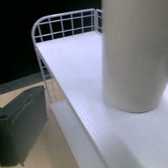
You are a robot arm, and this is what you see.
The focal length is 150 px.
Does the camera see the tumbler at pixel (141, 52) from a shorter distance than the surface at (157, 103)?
yep
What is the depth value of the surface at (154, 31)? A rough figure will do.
11 cm
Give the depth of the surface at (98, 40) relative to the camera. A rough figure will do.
34 cm
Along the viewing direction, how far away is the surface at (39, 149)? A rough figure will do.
36 cm
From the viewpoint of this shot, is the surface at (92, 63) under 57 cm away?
yep
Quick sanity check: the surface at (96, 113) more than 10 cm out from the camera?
yep
